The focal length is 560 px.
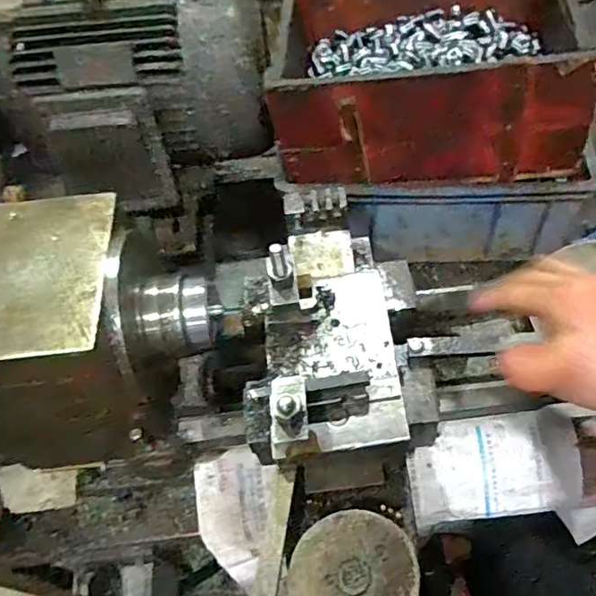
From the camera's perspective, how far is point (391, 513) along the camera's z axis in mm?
456

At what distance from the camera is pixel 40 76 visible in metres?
0.67

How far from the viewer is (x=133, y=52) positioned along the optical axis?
673mm

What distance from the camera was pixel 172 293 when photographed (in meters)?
0.48

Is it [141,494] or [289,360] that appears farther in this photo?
[141,494]

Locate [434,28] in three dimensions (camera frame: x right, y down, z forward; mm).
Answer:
(179, -339, 733)

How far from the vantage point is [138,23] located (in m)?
0.69

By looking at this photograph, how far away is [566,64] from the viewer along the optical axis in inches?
22.27

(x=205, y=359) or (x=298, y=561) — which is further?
(x=205, y=359)

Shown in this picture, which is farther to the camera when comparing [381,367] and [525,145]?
[525,145]

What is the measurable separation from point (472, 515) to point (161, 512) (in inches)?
13.77

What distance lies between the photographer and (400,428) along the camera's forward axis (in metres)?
0.45

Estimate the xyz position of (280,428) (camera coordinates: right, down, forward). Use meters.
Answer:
(-0.011, 0.100, 0.417)

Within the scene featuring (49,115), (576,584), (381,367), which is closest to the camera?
(381,367)

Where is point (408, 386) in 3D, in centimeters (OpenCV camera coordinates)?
(10.9, 8.7, 52.5)

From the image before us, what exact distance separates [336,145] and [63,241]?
1.050ft

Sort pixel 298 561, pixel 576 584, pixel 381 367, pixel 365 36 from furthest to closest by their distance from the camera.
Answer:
pixel 365 36 > pixel 576 584 > pixel 381 367 > pixel 298 561

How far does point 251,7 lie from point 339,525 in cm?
58.0

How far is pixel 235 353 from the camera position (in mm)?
641

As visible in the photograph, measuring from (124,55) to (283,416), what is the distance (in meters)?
0.47

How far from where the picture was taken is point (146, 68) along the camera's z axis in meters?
0.67

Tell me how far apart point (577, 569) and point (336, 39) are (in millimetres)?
742

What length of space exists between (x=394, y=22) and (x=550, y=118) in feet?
0.92
